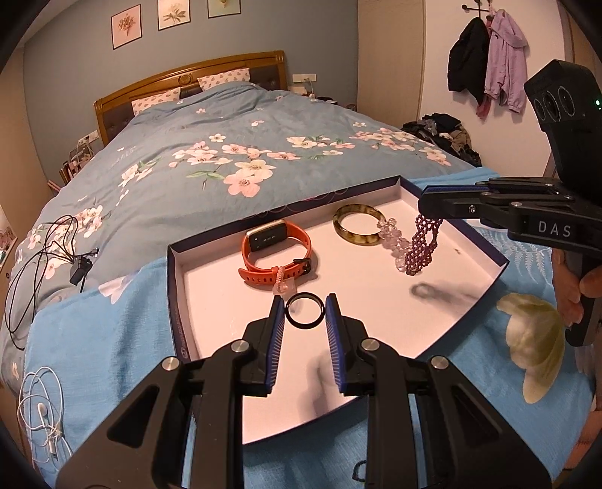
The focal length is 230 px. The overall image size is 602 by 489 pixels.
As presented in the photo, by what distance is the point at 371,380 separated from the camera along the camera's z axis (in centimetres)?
6.5

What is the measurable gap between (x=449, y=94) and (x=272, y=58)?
1541 mm

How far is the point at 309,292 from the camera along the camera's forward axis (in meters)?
0.195

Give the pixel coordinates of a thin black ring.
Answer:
(304, 310)

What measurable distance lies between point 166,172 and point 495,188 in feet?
1.955

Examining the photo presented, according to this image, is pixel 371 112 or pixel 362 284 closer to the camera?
pixel 362 284

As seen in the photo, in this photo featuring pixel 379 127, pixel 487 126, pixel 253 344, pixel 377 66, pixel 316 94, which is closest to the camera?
pixel 253 344

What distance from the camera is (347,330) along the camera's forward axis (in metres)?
0.092

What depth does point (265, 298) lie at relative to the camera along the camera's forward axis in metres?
0.194

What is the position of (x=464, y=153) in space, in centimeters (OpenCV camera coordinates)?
(109.0, -60.4, 121.4)

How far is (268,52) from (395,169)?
191.6cm

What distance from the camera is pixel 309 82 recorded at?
1940 mm

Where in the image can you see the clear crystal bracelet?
[391, 239]

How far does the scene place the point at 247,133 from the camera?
810 mm

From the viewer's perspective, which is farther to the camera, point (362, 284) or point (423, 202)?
point (362, 284)

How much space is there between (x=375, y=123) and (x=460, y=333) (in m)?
1.009

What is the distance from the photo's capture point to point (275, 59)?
1.622 m

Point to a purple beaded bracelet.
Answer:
[423,241]

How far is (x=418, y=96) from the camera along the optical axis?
151.2 centimetres

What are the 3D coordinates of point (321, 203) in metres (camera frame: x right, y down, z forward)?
(0.020, -0.044, 0.258)

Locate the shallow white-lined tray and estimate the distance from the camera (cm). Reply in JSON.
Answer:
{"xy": [171, 286], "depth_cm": 16.8}
